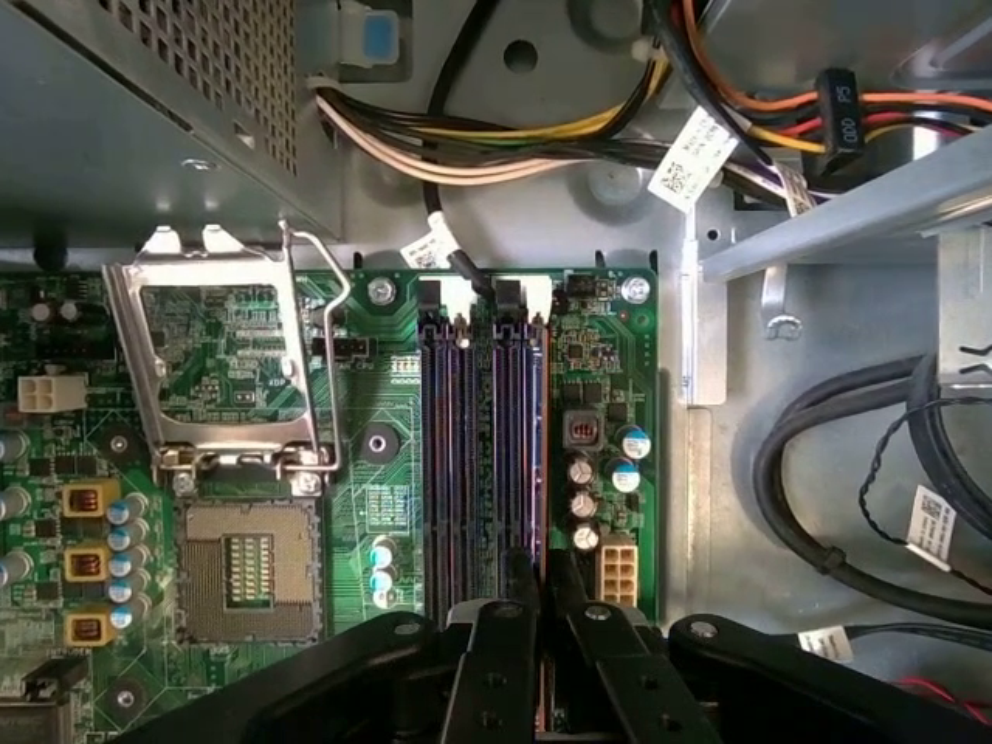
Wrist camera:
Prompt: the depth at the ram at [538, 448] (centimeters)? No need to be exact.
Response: 16 centimeters

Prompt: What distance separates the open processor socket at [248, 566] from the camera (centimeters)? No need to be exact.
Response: 18 centimeters

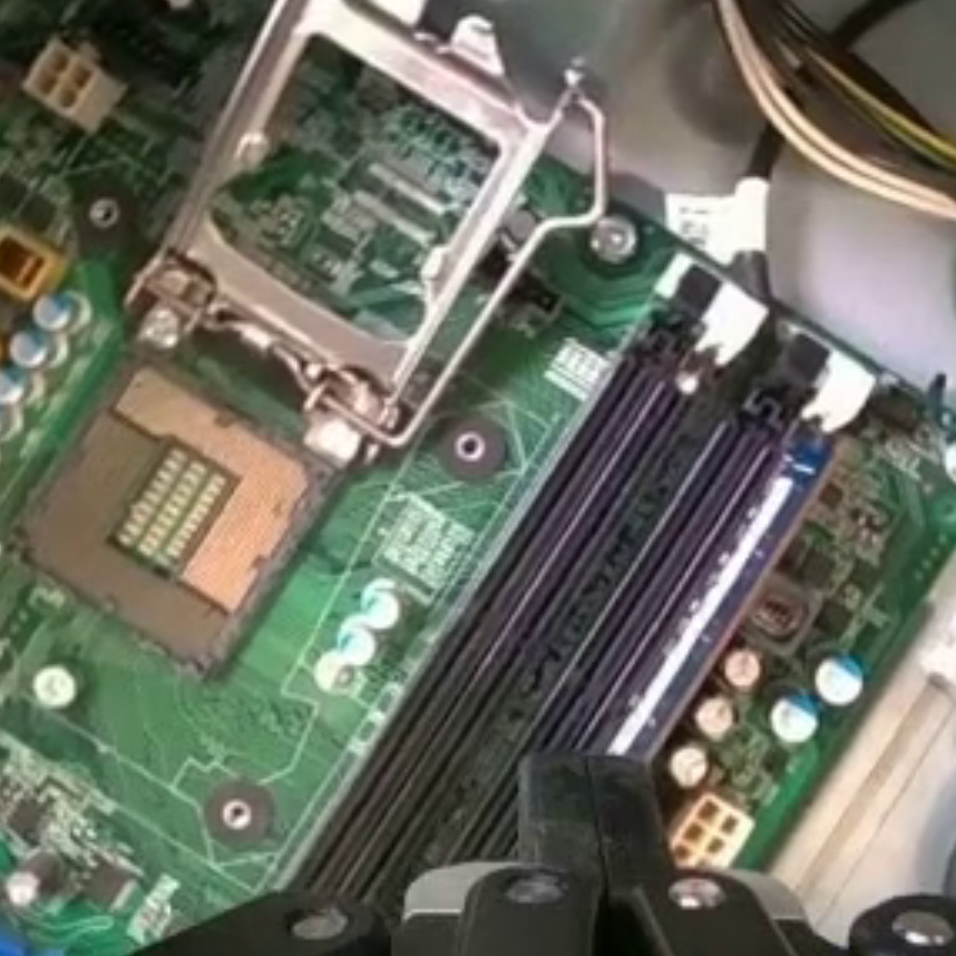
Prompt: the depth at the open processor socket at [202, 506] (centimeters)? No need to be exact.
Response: 23 centimeters

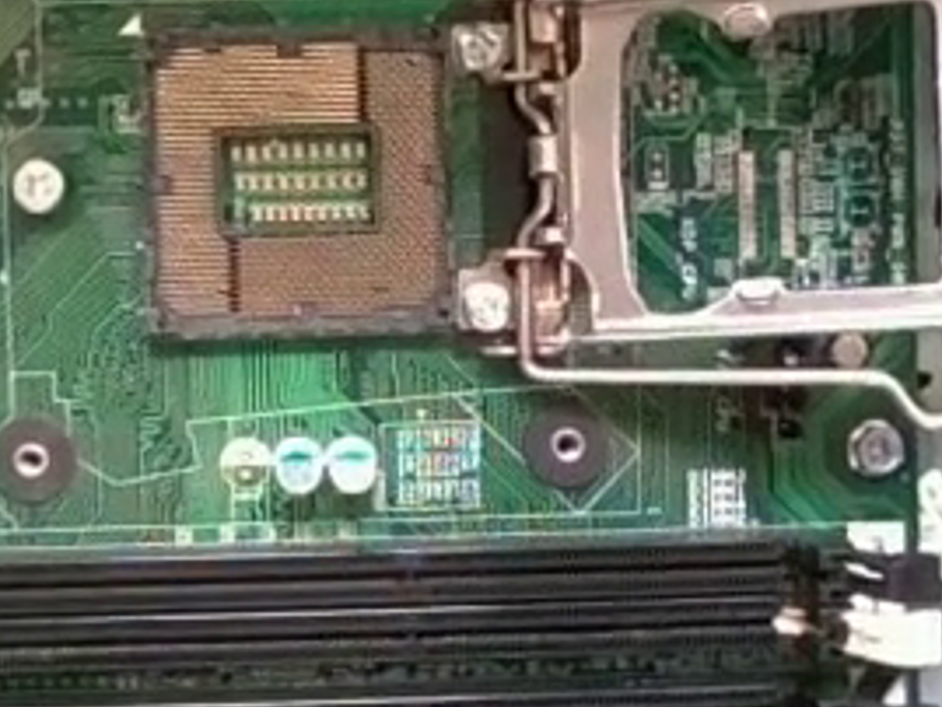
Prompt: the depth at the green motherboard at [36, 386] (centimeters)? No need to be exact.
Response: 20 centimeters

